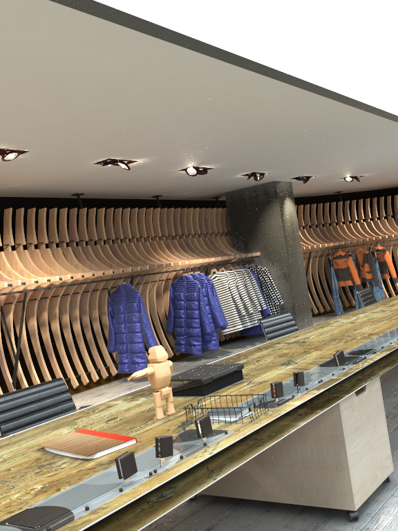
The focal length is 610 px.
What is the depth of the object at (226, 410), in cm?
244.1
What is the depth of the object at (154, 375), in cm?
260.6
